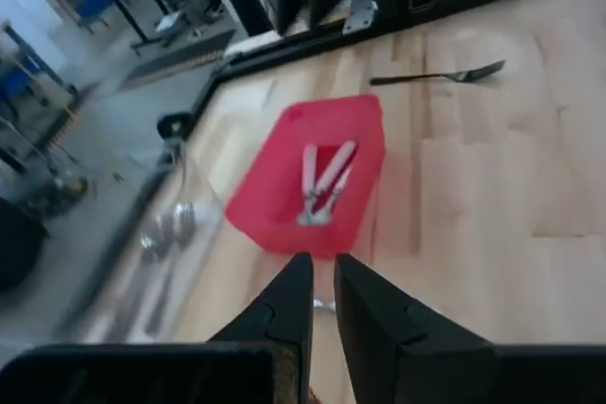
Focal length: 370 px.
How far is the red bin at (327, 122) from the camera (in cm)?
42.7
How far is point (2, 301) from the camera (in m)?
2.115
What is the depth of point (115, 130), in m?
3.243
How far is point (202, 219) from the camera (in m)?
0.494
